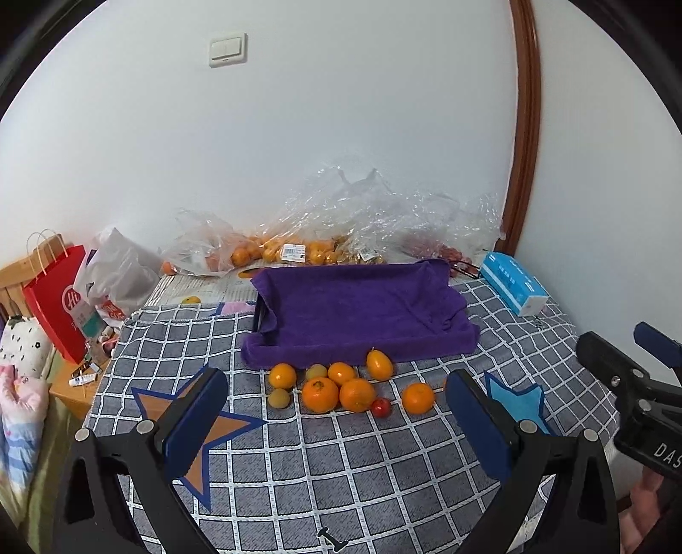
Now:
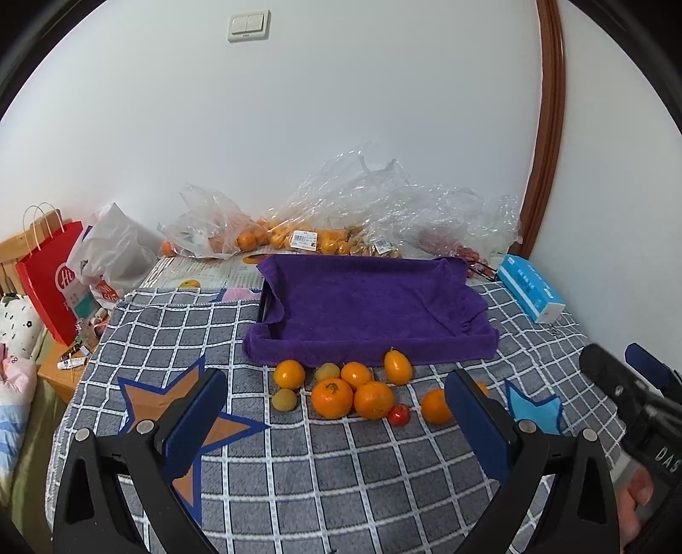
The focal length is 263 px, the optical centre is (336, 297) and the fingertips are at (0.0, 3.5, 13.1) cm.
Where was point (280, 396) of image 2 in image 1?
[275, 395]
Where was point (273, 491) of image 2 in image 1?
[271, 477]
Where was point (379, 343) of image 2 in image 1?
[364, 344]
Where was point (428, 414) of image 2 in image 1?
[409, 406]
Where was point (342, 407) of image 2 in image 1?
[328, 402]
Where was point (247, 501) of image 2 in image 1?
[249, 487]
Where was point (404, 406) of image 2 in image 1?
[385, 400]
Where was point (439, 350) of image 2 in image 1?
[421, 347]
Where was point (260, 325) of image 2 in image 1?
[255, 334]
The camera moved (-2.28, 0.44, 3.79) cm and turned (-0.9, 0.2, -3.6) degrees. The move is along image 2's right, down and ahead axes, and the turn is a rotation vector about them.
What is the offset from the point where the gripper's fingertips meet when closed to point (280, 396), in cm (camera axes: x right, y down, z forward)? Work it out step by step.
Same point in image 1: (275, 395)
Lens distortion: too large to triangulate
Estimated depth ~ 25.2 cm
Right of the camera ~ -5.8 cm
Down from the camera ~ 10.2 cm
From the fingertips = (right, down, depth) - fingertips = (-5.8, 10.2, 25.2) - (0.0, 3.5, 13.1) = (-5.8, 6.7, 12.1) cm
If I closed now, would that point be between the fingertips? no
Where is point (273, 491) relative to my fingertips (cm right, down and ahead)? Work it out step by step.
Same point in image 1: (271, 477)
Lens distortion: too large to triangulate
Estimated depth ~ 18.1 cm
Right of the camera ~ -5.7 cm
Down from the camera ~ 17.2 cm
From the fingertips = (right, down, depth) - fingertips = (-5.7, 17.2, 18.1) - (0.0, 3.5, 13.1) = (-5.7, 13.7, 5.0) cm
If I closed now, would that point be between the fingertips? no
